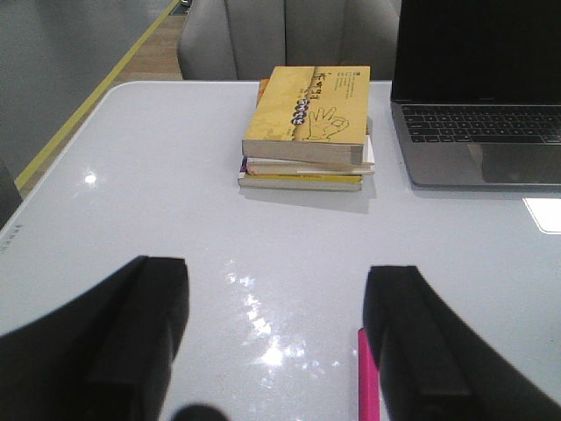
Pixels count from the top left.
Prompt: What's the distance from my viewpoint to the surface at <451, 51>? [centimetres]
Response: 63.7 centimetres

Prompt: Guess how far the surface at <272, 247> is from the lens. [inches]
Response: 18.1 inches

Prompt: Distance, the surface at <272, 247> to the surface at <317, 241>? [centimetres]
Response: 5.0 centimetres

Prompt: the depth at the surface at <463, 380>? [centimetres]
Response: 7.2 centimetres

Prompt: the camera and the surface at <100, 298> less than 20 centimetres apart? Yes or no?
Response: yes

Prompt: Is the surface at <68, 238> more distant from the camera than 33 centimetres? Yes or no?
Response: yes

